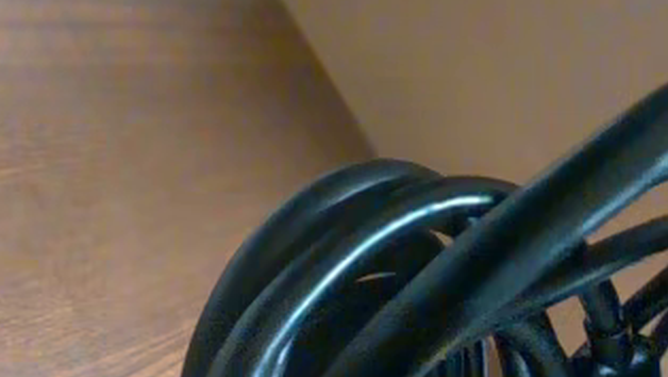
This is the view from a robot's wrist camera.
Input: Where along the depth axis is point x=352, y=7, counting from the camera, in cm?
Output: 98.2 centimetres from the camera.
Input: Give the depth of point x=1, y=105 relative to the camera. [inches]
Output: Somewhere near 19.8 inches.
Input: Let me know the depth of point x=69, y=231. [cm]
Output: Somewhere near 48.9 centimetres.
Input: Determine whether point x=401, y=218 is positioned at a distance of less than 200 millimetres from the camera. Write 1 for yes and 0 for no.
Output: 1
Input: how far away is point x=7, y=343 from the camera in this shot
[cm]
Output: Maybe 40.3 centimetres.
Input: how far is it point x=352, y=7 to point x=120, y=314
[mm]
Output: 628 millimetres
